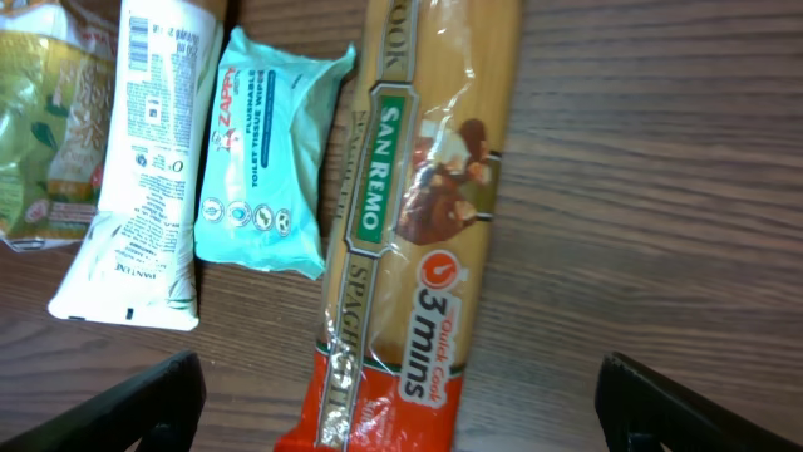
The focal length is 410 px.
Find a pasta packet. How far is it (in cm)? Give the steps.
Location: (410, 231)
Opposite edges: (336, 214), (488, 243)
Size in pixels = sqrt((488 - 336)^2 + (243 - 214)^2) = 155 px
True size ≈ 7.5 cm
Distance from the camera = focal length * true size / size in pixels = 410 * 7.5 / 155 = 19.8 cm
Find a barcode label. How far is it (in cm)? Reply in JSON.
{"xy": [138, 24], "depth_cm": 20.5}
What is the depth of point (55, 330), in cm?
28.4
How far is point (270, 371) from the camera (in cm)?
25.0
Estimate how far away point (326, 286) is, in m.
0.202
